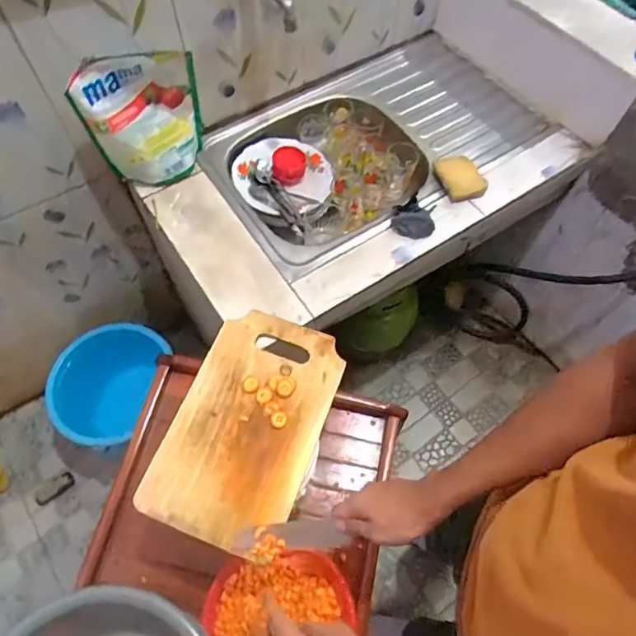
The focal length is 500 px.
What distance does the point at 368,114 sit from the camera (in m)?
1.11

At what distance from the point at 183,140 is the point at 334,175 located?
0.33 metres

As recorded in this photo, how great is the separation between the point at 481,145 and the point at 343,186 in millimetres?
313

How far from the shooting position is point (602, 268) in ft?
3.87

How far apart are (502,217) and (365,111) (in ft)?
1.26

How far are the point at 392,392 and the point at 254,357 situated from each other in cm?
90.3

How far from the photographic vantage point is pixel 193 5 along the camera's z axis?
82.3cm

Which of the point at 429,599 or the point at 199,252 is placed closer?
the point at 199,252

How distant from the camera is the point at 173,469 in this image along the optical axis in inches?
24.04

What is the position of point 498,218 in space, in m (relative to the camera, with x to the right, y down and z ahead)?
(0.371, -0.204, 1.026)

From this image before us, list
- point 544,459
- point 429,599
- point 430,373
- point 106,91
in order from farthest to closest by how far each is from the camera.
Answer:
1. point 430,373
2. point 429,599
3. point 106,91
4. point 544,459

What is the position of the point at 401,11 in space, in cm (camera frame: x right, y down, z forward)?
(19.3, -70.5, 114.9)

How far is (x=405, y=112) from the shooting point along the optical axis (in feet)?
3.73

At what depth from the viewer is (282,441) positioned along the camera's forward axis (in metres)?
0.64

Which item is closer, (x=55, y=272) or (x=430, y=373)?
(x=55, y=272)

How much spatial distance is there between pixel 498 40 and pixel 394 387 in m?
0.94

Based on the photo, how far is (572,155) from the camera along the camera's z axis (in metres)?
1.05

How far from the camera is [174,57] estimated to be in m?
0.82

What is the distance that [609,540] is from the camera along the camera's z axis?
286 millimetres

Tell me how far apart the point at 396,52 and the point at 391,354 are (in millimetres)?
834

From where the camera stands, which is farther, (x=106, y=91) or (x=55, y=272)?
(x=55, y=272)

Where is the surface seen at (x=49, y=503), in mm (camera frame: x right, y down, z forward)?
(-724, 500, 1342)

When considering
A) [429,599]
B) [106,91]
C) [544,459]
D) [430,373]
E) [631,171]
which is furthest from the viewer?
[430,373]
